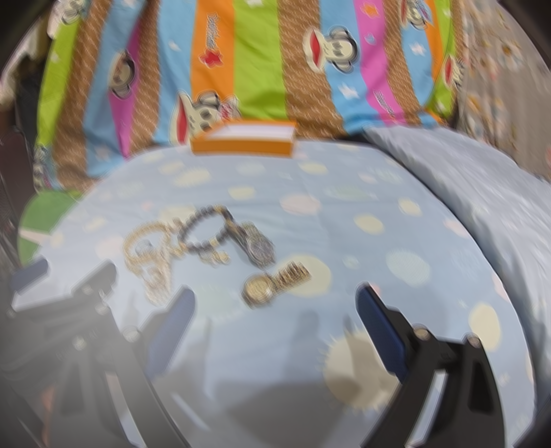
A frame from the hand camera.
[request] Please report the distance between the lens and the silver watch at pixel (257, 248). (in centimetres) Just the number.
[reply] 18.1
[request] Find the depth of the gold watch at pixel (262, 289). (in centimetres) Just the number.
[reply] 15.4
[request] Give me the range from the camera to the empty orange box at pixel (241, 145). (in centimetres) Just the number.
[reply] 37.8
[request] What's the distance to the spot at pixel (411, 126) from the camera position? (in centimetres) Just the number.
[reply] 55.9
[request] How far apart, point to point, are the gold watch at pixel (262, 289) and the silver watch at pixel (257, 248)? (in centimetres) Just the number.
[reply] 4.0
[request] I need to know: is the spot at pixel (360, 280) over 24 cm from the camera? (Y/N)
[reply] N
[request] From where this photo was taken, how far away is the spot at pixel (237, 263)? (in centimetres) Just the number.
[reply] 18.5
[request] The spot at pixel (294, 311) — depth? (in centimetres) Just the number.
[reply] 14.8
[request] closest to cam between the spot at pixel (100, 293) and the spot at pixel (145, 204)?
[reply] spot at pixel (100, 293)
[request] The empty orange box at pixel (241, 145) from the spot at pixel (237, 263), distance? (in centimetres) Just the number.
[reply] 27.3
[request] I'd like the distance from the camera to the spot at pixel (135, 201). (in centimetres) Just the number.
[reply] 26.9
